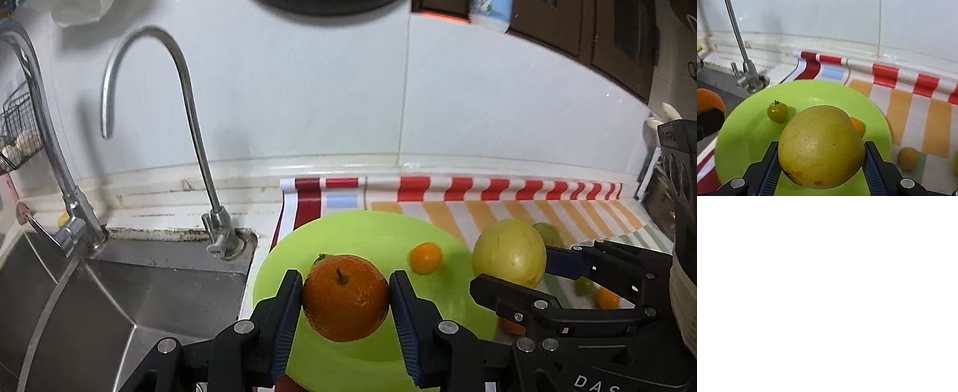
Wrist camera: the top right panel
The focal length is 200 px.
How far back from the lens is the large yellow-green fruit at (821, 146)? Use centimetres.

9.4 cm

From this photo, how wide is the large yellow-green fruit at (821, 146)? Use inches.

1.8 in

